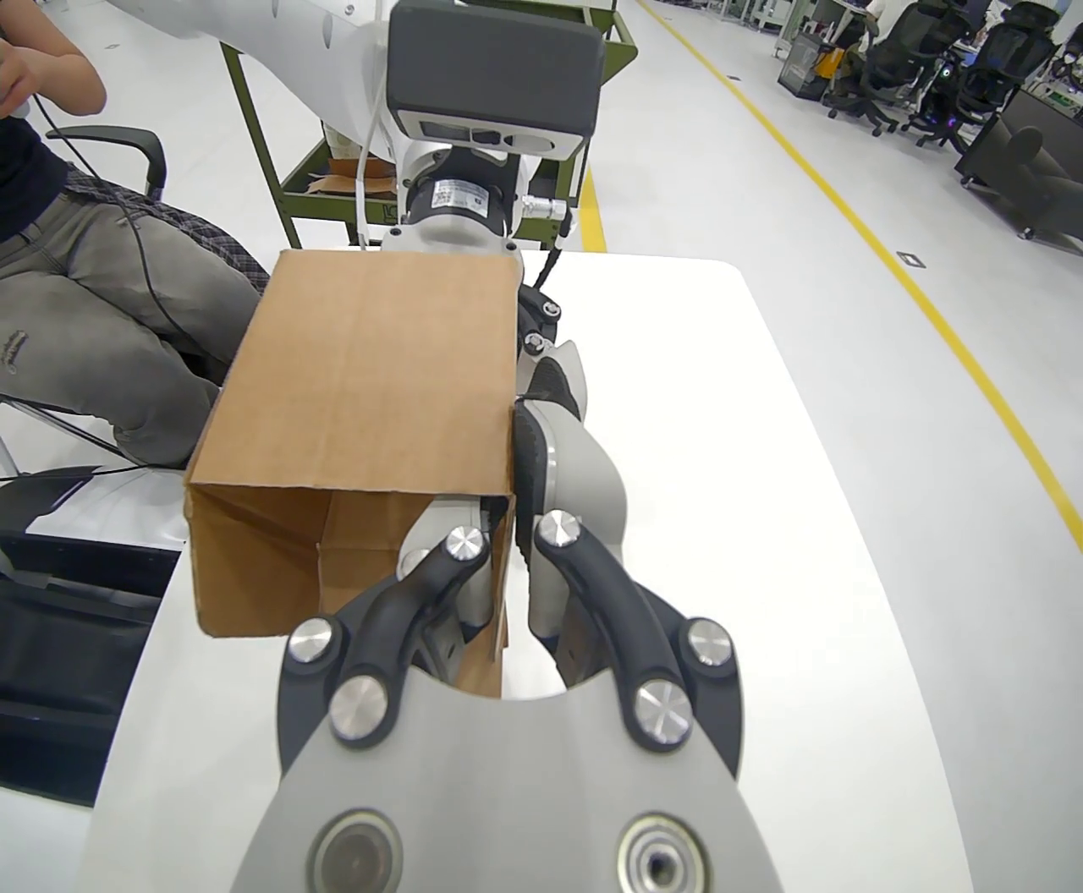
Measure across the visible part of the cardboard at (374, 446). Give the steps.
Physical size: about 7.7 cm
Opposite edges: (201, 441), (510, 450)
Size in pixels = sqrt((510 - 201)^2 + (450 - 441)^2) = 309 px
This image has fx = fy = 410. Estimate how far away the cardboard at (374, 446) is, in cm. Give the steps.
Distance = focal length * physical size / size in pixels = 410 * 7.7 / 309 = 10.2 cm
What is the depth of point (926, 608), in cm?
90.2
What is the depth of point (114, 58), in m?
2.479
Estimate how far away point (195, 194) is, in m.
1.589
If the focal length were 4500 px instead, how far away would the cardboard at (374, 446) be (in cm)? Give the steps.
Distance = focal length * physical size / size in pixels = 4500 * 7.7 / 309 = 112.1 cm
